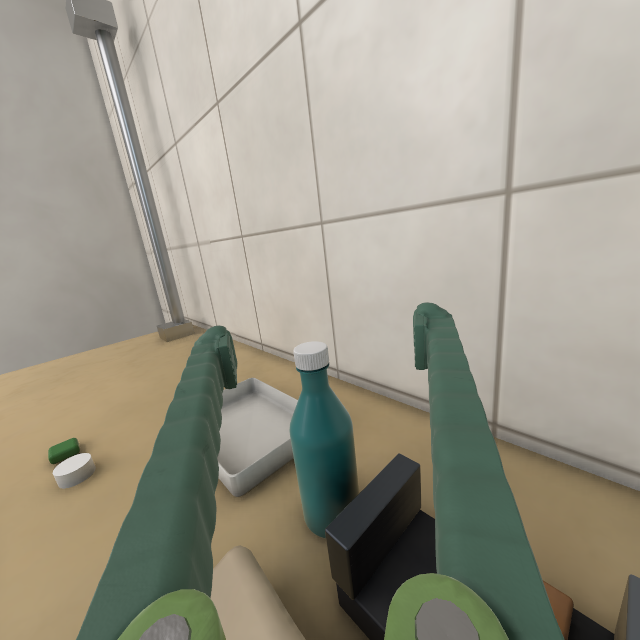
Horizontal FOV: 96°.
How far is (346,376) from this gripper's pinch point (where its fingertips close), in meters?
0.385

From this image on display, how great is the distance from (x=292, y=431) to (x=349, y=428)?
5.5 centimetres

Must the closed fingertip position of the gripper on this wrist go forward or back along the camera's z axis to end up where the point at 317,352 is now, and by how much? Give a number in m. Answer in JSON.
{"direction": "forward", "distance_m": 0.022}

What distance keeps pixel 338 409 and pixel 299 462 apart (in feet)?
0.211

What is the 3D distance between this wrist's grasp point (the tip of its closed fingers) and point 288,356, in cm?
52.5

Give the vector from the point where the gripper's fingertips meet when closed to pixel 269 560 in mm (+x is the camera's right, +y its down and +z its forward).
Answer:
(-52, 221, 49)

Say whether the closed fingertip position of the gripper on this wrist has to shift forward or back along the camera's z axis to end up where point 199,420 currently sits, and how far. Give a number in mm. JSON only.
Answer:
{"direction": "back", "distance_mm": 117}

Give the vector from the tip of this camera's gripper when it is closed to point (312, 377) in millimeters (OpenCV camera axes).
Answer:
(-9, 38, 29)

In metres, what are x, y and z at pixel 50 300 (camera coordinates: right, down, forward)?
(-1.165, -0.084, 1.247)

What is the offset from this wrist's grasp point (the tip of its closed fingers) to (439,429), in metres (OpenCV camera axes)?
(0.037, 0.022, -0.138)

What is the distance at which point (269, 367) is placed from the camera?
0.720 m

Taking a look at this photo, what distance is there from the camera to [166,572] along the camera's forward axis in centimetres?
6.1

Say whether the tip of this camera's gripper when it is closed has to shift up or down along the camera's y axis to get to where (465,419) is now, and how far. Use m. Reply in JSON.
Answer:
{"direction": "down", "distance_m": 0.019}

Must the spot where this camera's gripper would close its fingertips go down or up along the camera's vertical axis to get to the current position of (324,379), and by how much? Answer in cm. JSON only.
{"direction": "down", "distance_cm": 4.1}

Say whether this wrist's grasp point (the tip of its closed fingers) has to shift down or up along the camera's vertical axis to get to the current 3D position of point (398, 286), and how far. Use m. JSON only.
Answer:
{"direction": "up", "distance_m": 0.067}

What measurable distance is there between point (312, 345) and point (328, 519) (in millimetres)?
174

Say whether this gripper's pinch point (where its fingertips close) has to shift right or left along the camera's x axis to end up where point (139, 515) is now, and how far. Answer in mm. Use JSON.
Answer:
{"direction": "left", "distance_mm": 49}

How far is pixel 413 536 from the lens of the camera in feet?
0.845

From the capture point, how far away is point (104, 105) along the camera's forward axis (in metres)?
1.288

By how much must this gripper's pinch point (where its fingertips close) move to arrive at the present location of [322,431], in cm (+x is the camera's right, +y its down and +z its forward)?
(0.0, 8.7, 2.9)
